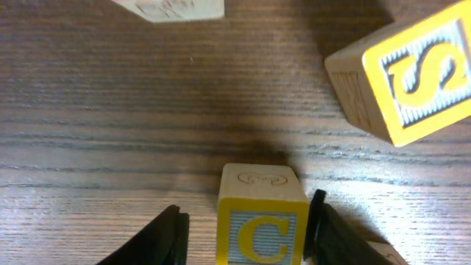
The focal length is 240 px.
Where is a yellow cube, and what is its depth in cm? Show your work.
Location: (263, 202)
Endpoints: (217, 213), (308, 216)
Size in the image = sqrt((308 - 217)^2 + (216 - 213)^2) = 91 px
True size: about 2.9 cm
Depth = focal length * true size / size in the image = 240 * 2.9 / 91 = 7.6 cm
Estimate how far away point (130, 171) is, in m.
0.108
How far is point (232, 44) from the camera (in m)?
0.094
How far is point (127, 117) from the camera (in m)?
0.102
